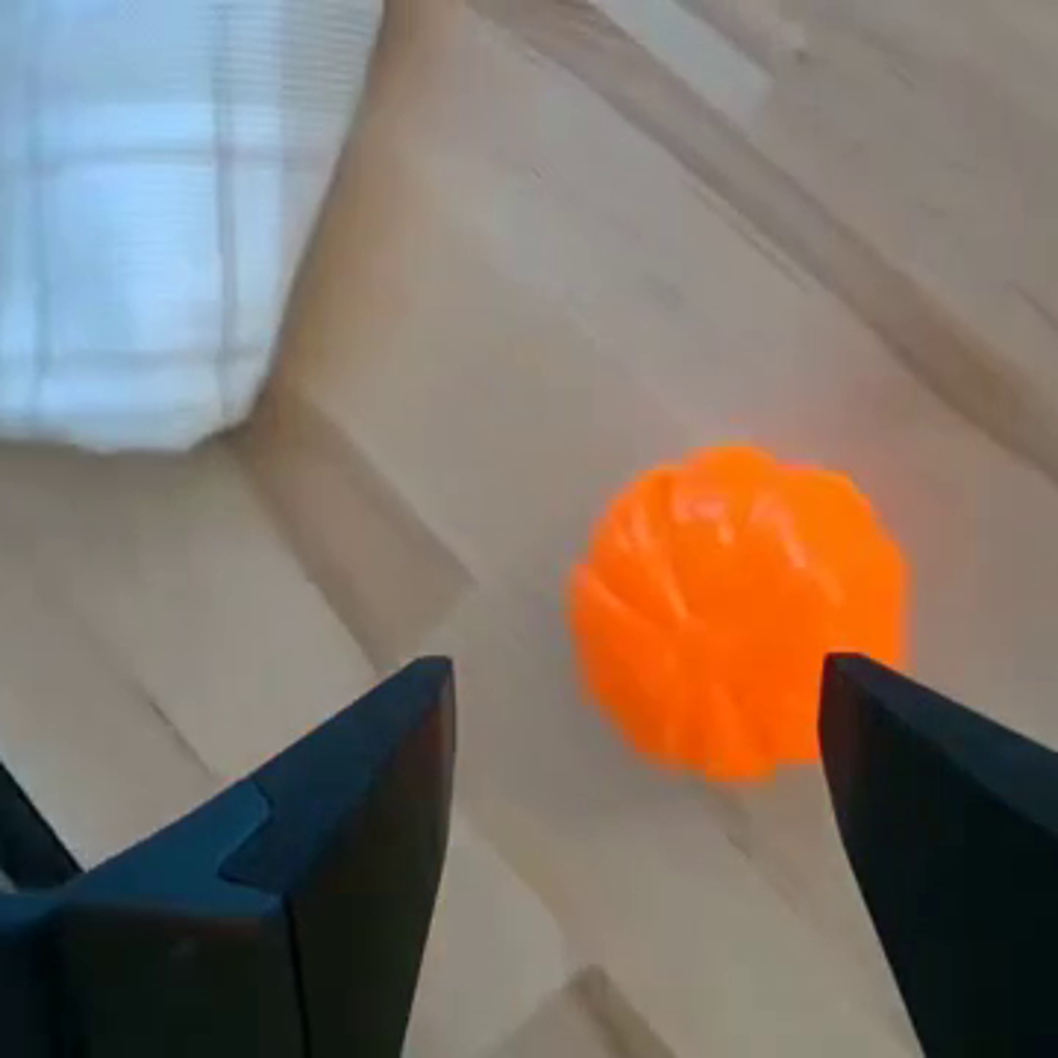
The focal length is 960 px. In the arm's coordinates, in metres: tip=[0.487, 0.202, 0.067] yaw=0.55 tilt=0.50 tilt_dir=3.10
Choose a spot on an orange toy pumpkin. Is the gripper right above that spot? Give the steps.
Orange toy pumpkin: at (739, 577)
Spot straight below the gripper: (721, 637)
Error right in the image ≈ 0.002 m
Error up in the image ≈ 0.009 m
Image right, in the arm's axes = (cos(yaw), sin(yaw)) = (cos(0.55), sin(0.55)) = (0.853, 0.523)
Image up, in the arm's axes = (-sin(yaw), cos(yaw)) = (-0.523, 0.853)
Move = error right × image right + error up × image up = 0.002 × (0.853, 0.523) + 0.009 × (-0.523, 0.853) = (-0.003, 0.009) m
Goal = tip + move = (0.487, 0.202) + (-0.003, 0.009) = (0.484, 0.211) m
Distance to move = √((-0.003)² + 0.009²) = 0.009 m
Lined up (within 0.02 m)? 0.009 < 0.02, so yes
